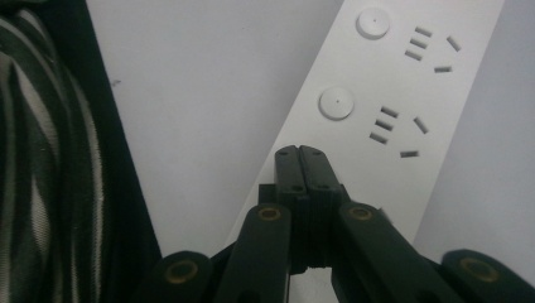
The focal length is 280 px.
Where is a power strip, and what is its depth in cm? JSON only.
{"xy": [376, 111], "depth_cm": 11.8}
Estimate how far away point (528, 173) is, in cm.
14.6
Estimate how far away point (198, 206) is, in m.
0.141
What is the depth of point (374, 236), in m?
0.061
